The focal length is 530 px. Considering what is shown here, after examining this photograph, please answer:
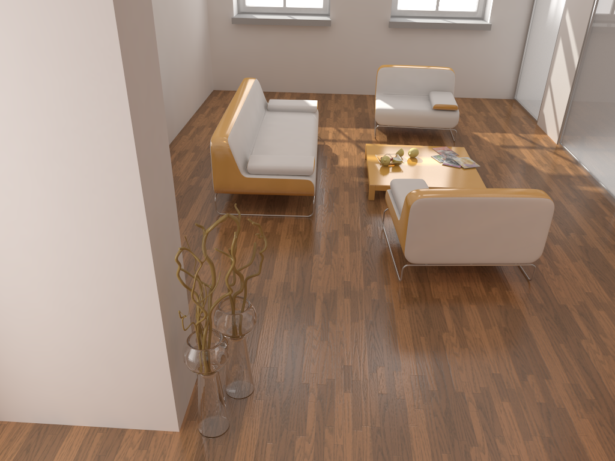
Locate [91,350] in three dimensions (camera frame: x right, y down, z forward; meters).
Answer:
(-0.93, 0.52, 2.29)

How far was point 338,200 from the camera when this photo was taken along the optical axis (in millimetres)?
4657

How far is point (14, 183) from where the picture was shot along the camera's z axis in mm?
1907

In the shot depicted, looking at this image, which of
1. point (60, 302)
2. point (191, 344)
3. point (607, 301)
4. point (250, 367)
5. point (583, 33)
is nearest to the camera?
point (60, 302)

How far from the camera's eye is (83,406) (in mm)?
2466

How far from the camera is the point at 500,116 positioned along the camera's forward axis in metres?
6.82

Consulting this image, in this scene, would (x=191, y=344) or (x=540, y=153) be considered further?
(x=540, y=153)

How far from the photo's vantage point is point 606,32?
5.00 m

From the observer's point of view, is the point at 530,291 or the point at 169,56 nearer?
the point at 530,291

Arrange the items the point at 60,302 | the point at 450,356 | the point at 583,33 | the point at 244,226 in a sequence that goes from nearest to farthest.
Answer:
the point at 60,302, the point at 450,356, the point at 244,226, the point at 583,33

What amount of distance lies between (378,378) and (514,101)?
5838 millimetres

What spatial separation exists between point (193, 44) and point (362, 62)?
7.66 ft

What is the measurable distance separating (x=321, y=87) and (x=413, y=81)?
68.4 inches

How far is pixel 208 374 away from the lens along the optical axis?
7.46 ft

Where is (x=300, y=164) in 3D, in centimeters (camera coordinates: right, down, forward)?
(-6, -53, 426)

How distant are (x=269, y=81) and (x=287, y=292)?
4.87 metres

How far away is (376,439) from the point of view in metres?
2.49

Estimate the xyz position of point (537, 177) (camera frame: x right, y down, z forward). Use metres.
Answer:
(2.23, -0.51, 5.15)

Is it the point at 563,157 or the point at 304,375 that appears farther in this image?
the point at 563,157

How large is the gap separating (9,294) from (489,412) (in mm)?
2261

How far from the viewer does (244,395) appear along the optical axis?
2679mm

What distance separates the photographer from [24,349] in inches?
90.8

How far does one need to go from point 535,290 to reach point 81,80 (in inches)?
119
